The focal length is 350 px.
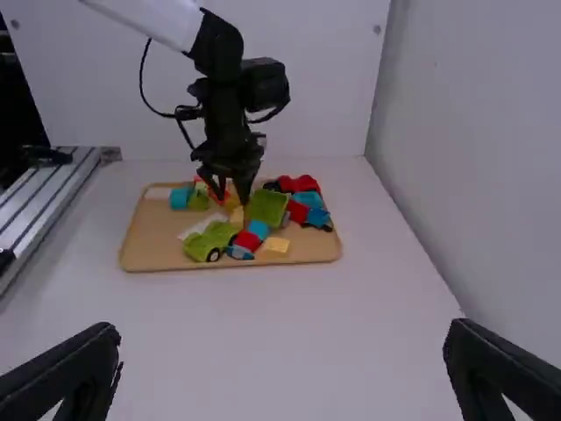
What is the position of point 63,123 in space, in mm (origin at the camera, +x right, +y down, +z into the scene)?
(-506, -212, 790)

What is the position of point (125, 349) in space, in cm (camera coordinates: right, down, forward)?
(-20.2, 17.5, 44.2)

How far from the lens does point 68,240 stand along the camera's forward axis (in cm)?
60.7

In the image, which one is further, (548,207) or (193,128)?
(193,128)

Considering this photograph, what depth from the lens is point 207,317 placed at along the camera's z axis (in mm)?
488

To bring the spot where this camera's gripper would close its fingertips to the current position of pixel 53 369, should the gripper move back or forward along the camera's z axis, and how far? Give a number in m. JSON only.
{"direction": "back", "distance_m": 0.026}

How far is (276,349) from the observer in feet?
1.476

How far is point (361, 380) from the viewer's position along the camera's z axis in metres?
0.420

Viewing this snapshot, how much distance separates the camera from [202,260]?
1.818ft

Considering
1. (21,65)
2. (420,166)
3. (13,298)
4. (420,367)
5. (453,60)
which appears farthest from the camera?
(21,65)

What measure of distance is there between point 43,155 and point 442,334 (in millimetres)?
857

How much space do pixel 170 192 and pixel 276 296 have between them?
35.2 centimetres

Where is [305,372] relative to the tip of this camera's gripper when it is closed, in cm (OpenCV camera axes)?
(2.9, 16.2, 33.2)

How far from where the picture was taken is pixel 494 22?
456mm

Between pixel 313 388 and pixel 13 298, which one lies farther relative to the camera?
pixel 13 298

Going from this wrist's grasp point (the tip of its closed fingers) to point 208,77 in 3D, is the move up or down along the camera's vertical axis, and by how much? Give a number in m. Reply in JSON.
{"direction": "up", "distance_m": 0.216}

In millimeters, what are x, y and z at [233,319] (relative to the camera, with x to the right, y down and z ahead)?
(-68, 148, 486)

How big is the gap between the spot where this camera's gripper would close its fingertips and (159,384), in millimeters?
383

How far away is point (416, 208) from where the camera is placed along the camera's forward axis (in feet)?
2.245

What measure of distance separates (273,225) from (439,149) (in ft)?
1.055

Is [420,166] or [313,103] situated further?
[313,103]

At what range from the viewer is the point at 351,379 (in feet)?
1.380

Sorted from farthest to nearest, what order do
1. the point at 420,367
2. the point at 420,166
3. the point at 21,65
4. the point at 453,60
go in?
the point at 21,65 → the point at 420,166 → the point at 453,60 → the point at 420,367

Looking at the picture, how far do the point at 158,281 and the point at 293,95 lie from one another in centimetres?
51.9

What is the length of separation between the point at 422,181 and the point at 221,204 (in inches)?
15.69

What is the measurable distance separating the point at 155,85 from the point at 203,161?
35.1 cm

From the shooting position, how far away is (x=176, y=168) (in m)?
0.832
